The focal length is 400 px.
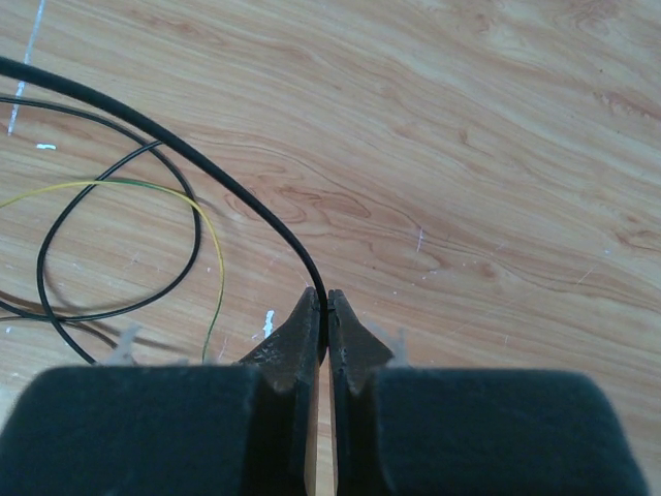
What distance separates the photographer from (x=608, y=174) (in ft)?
0.851

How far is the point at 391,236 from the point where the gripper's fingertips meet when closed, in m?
0.102

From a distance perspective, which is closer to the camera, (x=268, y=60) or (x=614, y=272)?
(x=268, y=60)

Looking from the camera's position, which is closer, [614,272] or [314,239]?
[314,239]

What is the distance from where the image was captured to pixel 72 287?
21.2 centimetres

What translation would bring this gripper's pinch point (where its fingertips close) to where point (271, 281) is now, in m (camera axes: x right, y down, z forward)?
(-0.025, 0.001, 0.077)

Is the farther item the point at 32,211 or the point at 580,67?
the point at 580,67

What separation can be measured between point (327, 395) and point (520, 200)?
0.166 metres

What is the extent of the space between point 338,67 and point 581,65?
0.536 ft

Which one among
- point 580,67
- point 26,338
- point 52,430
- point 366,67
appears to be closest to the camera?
point 52,430

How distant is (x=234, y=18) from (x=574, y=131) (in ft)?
0.735

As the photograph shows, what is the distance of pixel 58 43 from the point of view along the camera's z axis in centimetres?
21.9

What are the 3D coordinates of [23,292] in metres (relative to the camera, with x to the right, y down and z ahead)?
(-0.159, 0.025, 0.208)

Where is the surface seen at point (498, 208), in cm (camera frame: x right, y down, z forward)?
(10.5, -2.3, 24.7)

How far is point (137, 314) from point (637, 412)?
30.8cm

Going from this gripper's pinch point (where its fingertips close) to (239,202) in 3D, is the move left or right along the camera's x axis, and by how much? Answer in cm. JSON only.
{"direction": "left", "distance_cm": 4.3}

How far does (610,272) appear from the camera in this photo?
0.837 ft

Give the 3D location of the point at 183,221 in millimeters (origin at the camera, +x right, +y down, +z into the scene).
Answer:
(-80, -13, 222)

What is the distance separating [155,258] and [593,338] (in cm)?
26.8

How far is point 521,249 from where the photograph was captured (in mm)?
248

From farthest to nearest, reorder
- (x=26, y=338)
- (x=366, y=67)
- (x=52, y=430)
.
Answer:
(x=366, y=67) > (x=26, y=338) > (x=52, y=430)

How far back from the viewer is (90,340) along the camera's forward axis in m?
0.211

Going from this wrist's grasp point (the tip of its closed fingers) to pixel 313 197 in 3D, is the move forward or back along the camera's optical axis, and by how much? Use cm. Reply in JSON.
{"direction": "forward", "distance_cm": 8.3}

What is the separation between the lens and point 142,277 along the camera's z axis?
217 mm

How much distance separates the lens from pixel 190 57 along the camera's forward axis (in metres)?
0.228

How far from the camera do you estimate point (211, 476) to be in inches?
1.13
